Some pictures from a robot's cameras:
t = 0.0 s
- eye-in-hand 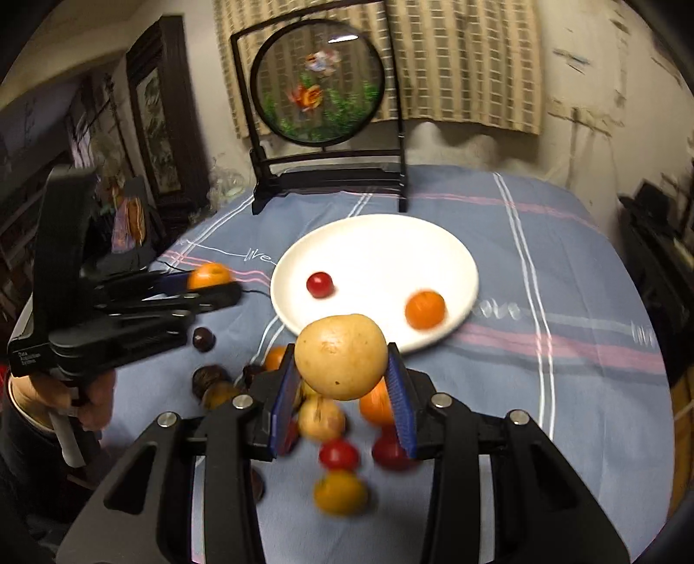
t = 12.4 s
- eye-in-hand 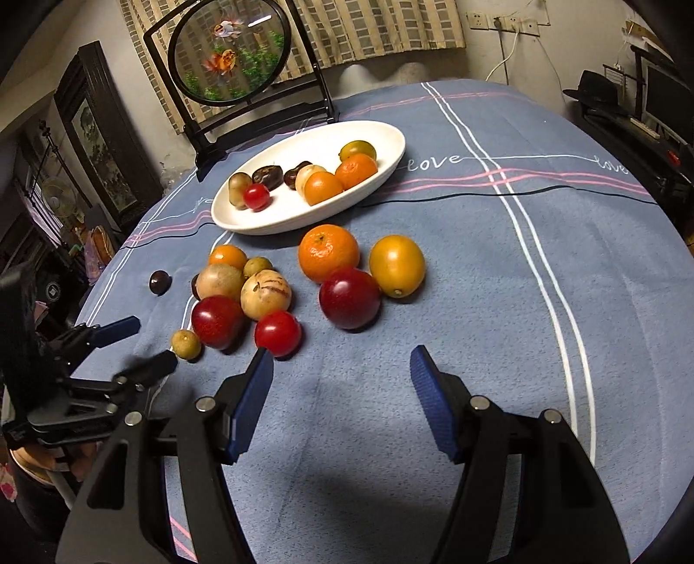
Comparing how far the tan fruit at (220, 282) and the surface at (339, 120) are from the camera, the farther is the surface at (339, 120).
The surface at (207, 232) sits 13 inches from the camera.
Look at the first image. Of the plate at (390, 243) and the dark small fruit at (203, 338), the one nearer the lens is the dark small fruit.
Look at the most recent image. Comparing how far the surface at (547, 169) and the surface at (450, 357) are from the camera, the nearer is the surface at (450, 357).
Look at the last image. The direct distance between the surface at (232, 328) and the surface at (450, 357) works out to 6 inches.
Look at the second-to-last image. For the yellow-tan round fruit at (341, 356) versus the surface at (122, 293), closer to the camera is the yellow-tan round fruit at (341, 356).
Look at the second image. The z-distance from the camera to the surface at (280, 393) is 6 inches.
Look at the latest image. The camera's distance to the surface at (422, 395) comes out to 4 inches.
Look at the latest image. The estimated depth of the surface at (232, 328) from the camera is 7 inches.
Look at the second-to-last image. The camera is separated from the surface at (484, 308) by 11 inches.
